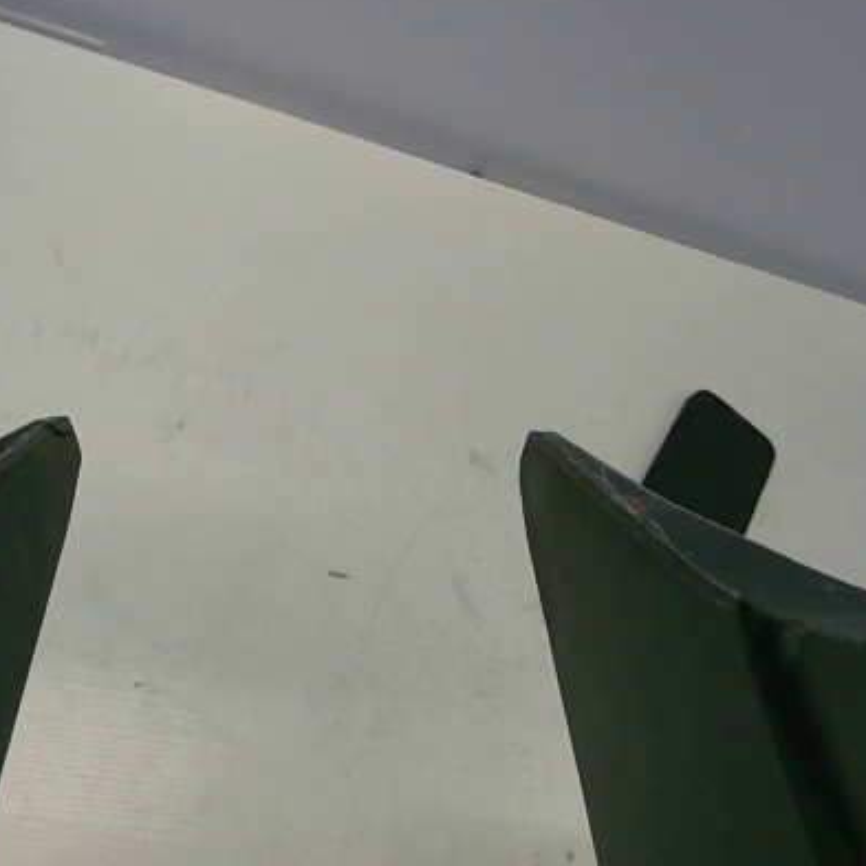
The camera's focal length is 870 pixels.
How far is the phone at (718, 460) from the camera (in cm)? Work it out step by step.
Physical span ≈ 8.0 cm
Edge pixels: (668, 435), (765, 484)
Span in pixels = √((765 - 668)² + (484 - 435)²) = 109 px
Depth = focal length · physical span / span in pixels = 870 · 8.0 / 109 = 63.9 cm
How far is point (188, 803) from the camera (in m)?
0.40
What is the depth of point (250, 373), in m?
0.54
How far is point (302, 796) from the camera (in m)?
0.42
